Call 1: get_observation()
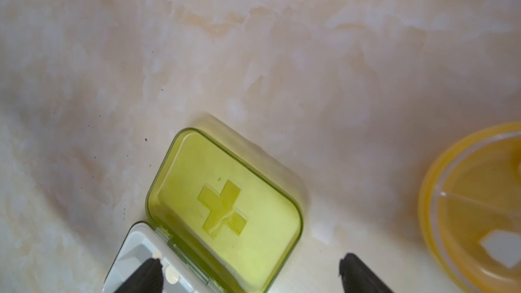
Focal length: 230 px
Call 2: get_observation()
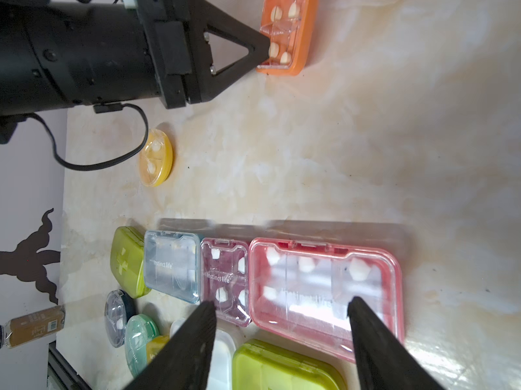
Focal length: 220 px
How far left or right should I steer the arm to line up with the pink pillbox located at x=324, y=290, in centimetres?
right by 2.9
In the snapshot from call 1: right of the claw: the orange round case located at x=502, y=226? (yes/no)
Yes.
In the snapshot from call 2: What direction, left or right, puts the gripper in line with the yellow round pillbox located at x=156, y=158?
left
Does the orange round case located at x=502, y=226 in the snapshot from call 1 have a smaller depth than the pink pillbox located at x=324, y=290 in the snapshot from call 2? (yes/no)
Yes.
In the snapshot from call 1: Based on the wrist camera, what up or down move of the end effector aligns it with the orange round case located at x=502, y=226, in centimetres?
up by 1.1
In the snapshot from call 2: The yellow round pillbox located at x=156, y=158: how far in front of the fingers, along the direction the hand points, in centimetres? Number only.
22.7
